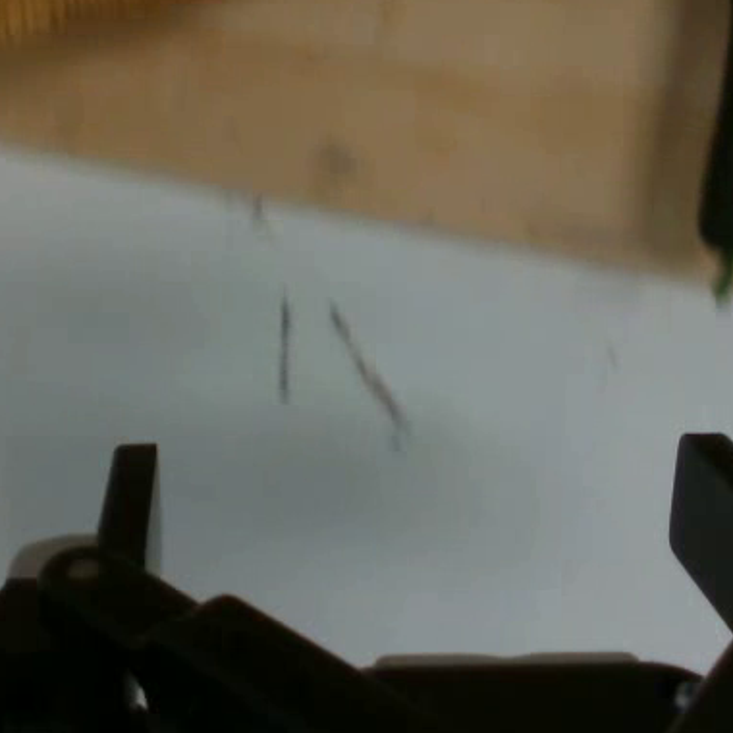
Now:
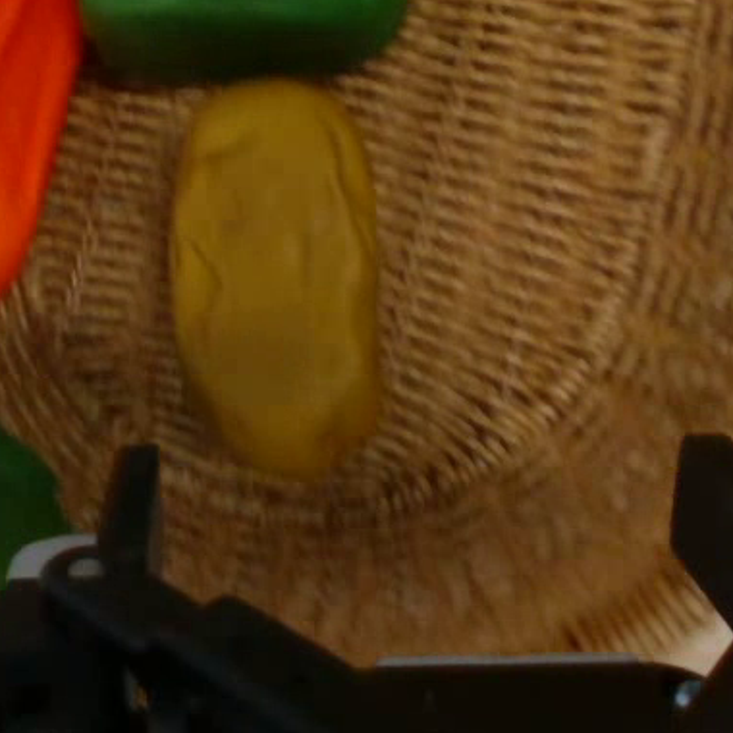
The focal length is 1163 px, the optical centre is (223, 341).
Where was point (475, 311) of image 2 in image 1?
out of view
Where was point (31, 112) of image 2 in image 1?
out of view
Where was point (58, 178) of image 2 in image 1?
out of view
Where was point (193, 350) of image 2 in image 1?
out of view
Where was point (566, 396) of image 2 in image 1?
out of view
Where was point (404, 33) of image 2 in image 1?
out of view
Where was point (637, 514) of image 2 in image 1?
out of view
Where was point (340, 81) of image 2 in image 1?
out of view
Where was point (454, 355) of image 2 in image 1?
out of view
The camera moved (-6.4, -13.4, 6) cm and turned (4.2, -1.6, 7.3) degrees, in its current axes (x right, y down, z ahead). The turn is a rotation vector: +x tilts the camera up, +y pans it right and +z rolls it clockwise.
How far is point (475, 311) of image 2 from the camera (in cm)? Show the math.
In image 1: out of view, so can't triangulate
Depth ~ 30.0 cm
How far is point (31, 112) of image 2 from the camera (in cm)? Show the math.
In image 1: out of view, so can't triangulate
Depth ~ 30.3 cm
